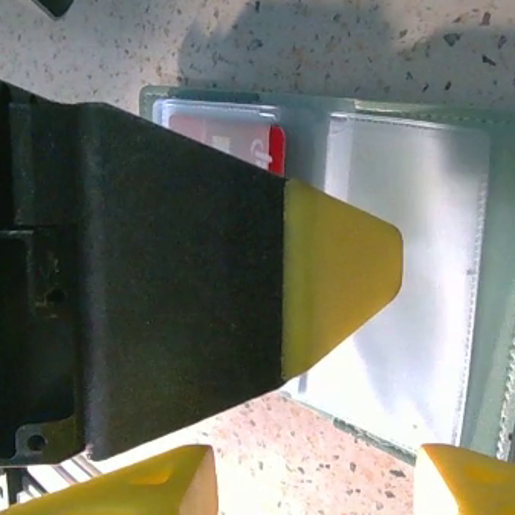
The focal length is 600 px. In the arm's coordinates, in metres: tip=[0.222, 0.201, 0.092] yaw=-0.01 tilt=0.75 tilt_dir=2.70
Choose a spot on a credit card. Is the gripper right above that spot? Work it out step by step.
Credit card: pixel (251, 132)
Going straight down, the gripper lands at: (509, 348)
Error right in the image ≈ -0.083 m
Error up in the image ≈ 0.056 m
Image right, in the arm's axes = (cos(yaw), sin(yaw)) = (cos(-0.01), sin(-0.01)) = (1.000, -0.010)
Image up, in the arm's axes = (-sin(yaw), cos(yaw)) = (0.010, 1.000)
Move = error right × image right + error up × image up = -0.083 × (1.000, -0.010) + 0.056 × (0.010, 1.000) = (-0.082, 0.057) m
New position = tip + move = (0.222, 0.201) + (-0.082, 0.057) = (0.140, 0.258) m
Distance to move = √((-0.082)² + 0.057²) = 0.100 m
Lined up (within 0.02 m)? 0.100 ≥ 0.02, so no
